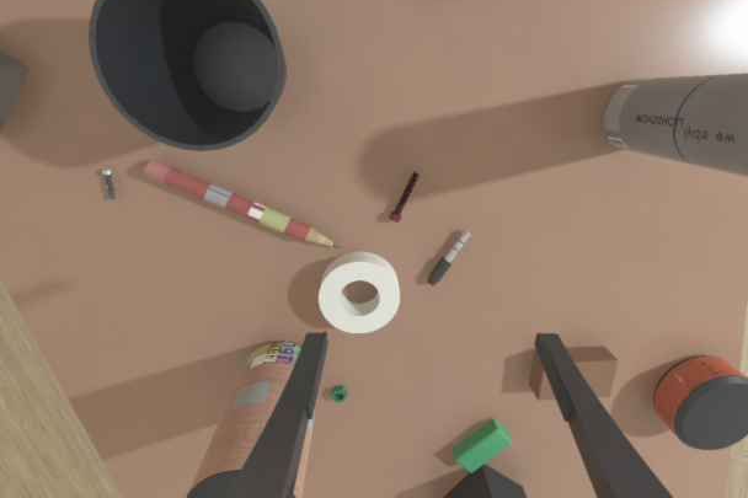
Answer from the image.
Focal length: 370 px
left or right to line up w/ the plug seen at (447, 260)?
Right
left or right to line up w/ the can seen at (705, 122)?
Right
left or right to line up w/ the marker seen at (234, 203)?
Left
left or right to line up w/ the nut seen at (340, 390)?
Left
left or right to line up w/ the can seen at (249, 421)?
Left
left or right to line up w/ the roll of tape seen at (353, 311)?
Left
